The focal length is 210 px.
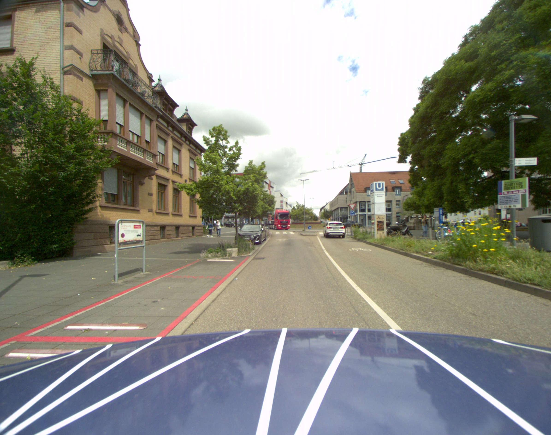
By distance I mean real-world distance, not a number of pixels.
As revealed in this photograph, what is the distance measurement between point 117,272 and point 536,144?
19161 mm

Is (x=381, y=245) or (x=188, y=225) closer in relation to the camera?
(x=381, y=245)

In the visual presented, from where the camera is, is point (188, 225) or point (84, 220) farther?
point (188, 225)

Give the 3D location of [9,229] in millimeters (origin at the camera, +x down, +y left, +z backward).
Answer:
(405, 8763, -7382)

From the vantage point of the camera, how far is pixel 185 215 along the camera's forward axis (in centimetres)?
1893

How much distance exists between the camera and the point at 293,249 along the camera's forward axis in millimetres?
12856

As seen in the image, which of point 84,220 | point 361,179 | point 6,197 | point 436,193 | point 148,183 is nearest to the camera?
point 6,197

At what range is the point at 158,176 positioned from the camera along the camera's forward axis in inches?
597

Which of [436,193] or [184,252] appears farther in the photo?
[436,193]

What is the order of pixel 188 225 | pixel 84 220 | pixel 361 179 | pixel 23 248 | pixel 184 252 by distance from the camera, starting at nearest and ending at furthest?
1. pixel 23 248
2. pixel 84 220
3. pixel 184 252
4. pixel 188 225
5. pixel 361 179

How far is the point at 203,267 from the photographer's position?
803 cm

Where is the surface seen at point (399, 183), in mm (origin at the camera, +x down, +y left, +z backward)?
(-9513, -35282, -57843)

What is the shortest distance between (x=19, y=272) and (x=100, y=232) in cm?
355

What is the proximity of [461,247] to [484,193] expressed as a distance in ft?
34.3

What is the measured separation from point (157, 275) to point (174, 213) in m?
11.6

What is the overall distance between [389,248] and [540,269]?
5.59 meters

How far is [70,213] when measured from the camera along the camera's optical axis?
8.47 m

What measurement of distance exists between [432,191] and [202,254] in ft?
56.4

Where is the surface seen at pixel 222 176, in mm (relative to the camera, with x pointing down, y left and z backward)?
(-2195, 2836, -11671)

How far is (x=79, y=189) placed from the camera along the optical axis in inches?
329

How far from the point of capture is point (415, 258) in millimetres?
7579

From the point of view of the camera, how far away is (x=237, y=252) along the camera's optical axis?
36.0 ft

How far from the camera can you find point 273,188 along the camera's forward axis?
254ft
